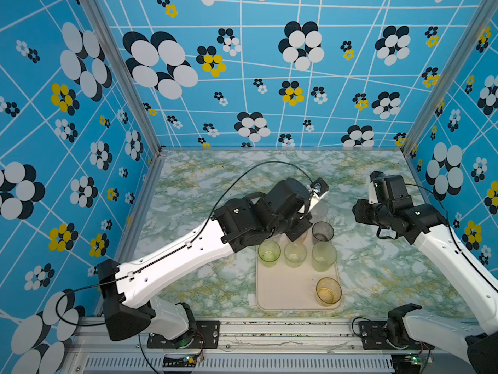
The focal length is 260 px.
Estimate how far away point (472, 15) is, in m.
0.82
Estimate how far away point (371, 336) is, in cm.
74.4
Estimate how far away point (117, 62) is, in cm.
90.7
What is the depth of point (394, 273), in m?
0.86
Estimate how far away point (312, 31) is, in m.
0.87
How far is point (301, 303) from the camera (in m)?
0.80
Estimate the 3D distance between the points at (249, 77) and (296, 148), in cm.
41.8
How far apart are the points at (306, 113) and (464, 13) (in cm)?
59.5
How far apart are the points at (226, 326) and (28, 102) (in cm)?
78.2
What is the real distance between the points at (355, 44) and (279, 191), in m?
0.71
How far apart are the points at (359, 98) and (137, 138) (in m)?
0.95
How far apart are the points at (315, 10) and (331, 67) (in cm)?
20.8
